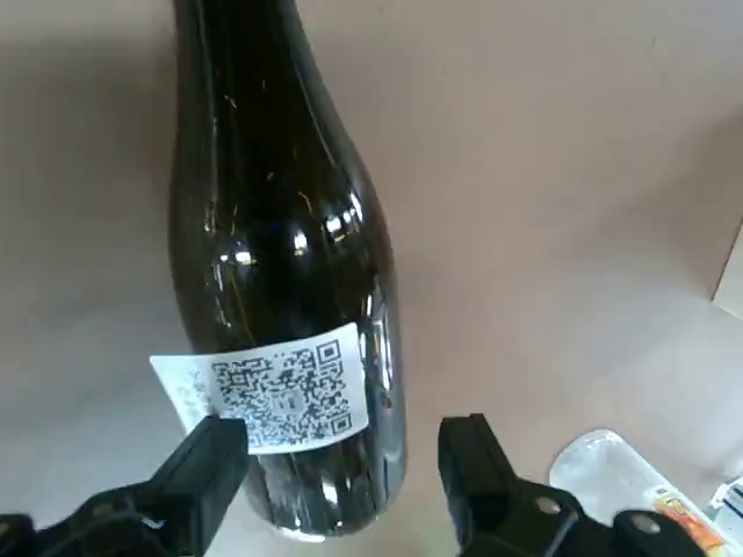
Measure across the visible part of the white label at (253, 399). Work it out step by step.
True size ≈ 6.9 cm
Edges: (177, 412), (364, 381)
Size in pixels = √((364 − 177)² + (412 − 381)²) = 190 px
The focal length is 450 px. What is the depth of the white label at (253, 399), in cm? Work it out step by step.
Distance = focal length × true size / size in pixels = 450 × 6.9 / 190 = 16.3 cm
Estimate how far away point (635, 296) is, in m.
0.366
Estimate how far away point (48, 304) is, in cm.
18.7
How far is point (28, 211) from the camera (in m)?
0.169
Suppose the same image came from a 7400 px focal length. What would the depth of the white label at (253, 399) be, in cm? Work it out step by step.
Distance = focal length × true size / size in pixels = 7400 × 6.9 / 190 = 268.7 cm
